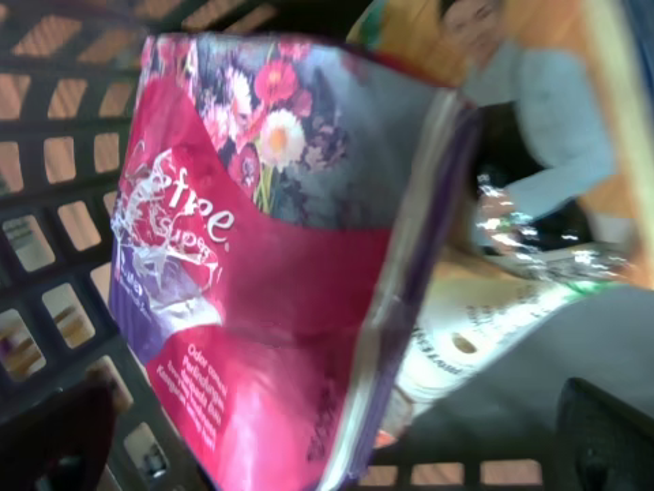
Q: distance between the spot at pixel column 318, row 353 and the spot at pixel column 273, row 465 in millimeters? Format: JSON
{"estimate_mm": 32}

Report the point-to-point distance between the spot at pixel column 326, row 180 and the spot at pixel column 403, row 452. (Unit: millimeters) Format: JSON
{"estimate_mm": 209}

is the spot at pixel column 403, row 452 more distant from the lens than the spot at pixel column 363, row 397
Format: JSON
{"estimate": true}

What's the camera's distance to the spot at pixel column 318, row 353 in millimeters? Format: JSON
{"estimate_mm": 105}

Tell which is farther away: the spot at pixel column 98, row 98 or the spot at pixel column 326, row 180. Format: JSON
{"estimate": "spot at pixel column 98, row 98"}

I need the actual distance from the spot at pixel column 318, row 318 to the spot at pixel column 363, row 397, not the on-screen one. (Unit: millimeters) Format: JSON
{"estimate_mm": 26}

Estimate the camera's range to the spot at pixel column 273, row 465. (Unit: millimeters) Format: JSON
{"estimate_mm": 111}

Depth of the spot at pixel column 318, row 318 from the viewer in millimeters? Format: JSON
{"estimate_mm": 103}

